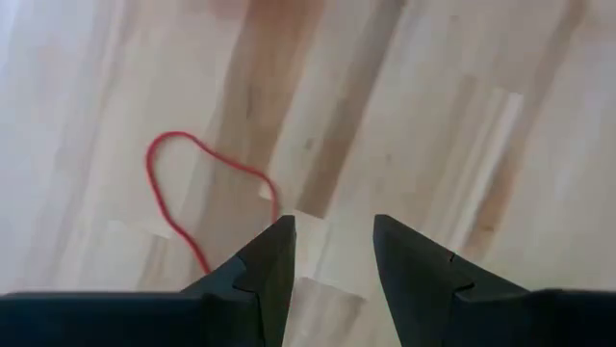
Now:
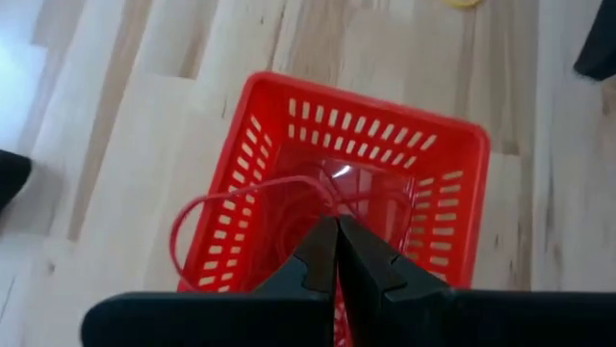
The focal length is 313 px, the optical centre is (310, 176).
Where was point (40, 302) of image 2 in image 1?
out of view
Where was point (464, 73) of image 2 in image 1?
out of view
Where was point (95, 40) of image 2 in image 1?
out of view
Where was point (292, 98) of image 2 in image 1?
out of view
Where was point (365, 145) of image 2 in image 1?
out of view
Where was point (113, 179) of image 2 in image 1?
out of view
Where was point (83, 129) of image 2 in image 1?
out of view
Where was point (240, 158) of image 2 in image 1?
out of view
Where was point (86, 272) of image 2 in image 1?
out of view
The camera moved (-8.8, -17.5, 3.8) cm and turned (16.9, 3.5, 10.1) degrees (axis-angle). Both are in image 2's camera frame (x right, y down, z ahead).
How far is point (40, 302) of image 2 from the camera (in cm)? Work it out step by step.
In image 1: out of view, so can't triangulate
Estimated depth ≈ 17.4 cm
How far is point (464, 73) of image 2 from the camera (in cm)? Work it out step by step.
In image 1: out of view, so can't triangulate
Estimated depth ≈ 20.8 cm
